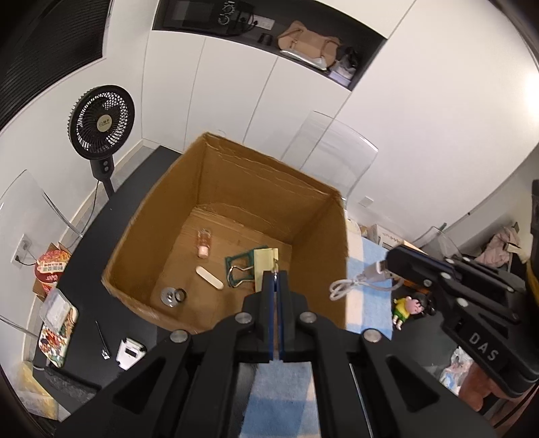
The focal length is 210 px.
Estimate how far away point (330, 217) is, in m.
0.371
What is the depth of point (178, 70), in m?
0.902
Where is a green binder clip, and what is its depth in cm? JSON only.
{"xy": [239, 266], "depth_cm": 43.5}
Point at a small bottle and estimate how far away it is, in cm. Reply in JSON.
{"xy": [204, 244], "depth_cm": 41.0}
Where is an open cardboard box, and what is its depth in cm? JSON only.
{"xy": [320, 243], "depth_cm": 37.5}
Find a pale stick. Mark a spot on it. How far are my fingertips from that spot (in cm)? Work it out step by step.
Where the fingertips would meet: at (273, 276), depth: about 13.1 cm
Pale stick: at (209, 277), depth: about 38.8 cm
Forward = object depth - fingertip depth = 38.8 - 13.1 = 25.7 cm
Right of the fingertips: about -12.9 cm
Down from the fingertips: about 7.4 cm
Total distance = sqrt(forward^2 + right^2 + down^2) = sqrt(25.7^2 + (-12.9)^2 + 7.4^2) = 29.7 cm
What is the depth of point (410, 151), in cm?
104.7
